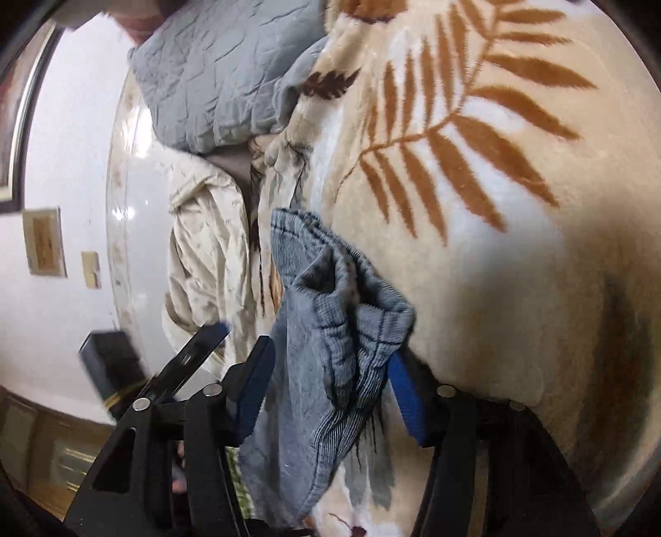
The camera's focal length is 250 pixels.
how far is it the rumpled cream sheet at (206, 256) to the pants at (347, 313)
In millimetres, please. ~614 millimetres.
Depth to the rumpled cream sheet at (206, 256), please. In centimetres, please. ~61.9 centimetres.
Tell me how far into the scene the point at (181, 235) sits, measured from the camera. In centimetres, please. ~61.1 centimetres.
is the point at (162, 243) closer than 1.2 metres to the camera Yes.
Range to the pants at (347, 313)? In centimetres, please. ~10.7 centimetres.
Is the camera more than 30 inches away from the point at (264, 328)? No.
